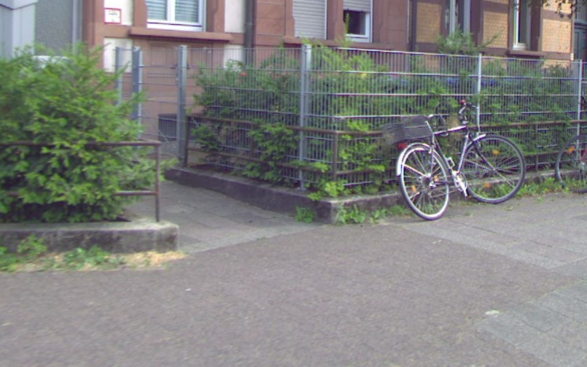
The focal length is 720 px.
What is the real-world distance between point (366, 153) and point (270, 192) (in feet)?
3.33

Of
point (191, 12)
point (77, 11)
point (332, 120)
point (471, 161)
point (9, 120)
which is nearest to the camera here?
point (9, 120)

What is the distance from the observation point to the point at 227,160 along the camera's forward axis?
8.01 metres

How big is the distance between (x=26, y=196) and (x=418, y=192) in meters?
3.57

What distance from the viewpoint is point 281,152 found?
7.10 metres

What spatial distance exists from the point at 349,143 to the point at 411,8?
7587 mm

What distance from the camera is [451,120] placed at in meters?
7.29

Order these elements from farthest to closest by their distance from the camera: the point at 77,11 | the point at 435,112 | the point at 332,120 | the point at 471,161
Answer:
the point at 77,11
the point at 471,161
the point at 435,112
the point at 332,120

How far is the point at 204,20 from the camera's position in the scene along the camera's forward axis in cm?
1069

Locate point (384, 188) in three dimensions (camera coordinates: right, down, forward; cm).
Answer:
(86, 4, 684)

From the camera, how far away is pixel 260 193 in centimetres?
714

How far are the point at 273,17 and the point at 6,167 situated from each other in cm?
647

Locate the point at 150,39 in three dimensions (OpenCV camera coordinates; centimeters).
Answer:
(-197, -190, 993)

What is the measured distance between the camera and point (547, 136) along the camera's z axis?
8339 millimetres

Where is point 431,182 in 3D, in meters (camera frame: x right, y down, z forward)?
(1.27, -0.01, 6.67)

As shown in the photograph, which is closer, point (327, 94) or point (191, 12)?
point (327, 94)

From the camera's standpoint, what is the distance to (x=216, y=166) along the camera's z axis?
8244mm

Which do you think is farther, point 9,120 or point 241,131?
point 241,131

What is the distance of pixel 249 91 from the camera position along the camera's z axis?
767 centimetres

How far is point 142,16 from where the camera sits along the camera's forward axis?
9.78 m

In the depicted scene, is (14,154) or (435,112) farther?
(435,112)

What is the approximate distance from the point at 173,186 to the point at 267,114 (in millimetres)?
1234

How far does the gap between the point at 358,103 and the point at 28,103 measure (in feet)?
9.93
